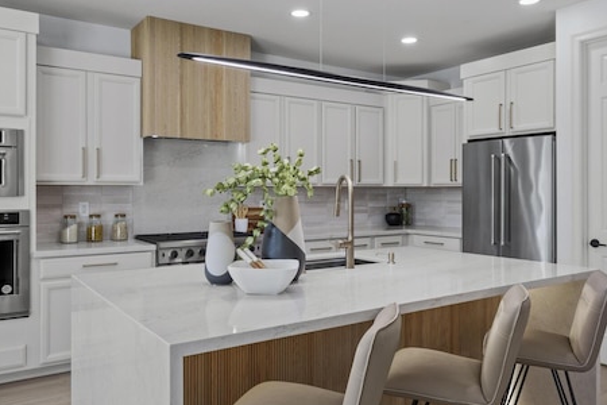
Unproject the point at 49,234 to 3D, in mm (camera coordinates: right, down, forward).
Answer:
(-1934, 241, 4059)

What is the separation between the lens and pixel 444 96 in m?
2.93

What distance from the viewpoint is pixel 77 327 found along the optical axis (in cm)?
210

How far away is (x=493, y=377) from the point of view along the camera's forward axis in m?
1.65

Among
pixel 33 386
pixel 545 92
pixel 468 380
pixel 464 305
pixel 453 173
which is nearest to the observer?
pixel 468 380

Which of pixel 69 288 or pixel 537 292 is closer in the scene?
pixel 537 292

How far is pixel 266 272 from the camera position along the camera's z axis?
180cm

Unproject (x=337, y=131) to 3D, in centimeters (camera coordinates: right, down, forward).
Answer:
(34, -70, 528)

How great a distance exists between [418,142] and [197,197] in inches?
90.7

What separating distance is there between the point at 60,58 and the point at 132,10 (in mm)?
628

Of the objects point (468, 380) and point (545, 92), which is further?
point (545, 92)

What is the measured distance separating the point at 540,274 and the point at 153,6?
3.11m

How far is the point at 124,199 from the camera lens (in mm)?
4359

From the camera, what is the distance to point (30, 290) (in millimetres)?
3516

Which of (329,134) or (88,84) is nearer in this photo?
(88,84)

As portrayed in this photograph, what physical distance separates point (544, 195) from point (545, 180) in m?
0.11

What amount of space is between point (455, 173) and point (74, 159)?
11.1 feet

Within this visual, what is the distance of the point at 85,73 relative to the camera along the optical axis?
3.91 meters

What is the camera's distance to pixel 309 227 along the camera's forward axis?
5.45 m

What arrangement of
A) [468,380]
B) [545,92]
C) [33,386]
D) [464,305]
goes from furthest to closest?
1. [545,92]
2. [33,386]
3. [464,305]
4. [468,380]

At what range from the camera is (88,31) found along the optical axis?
4.21 m

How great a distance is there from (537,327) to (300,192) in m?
3.02

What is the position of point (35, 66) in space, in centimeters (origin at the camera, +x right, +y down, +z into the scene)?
(-180, -91, 358)
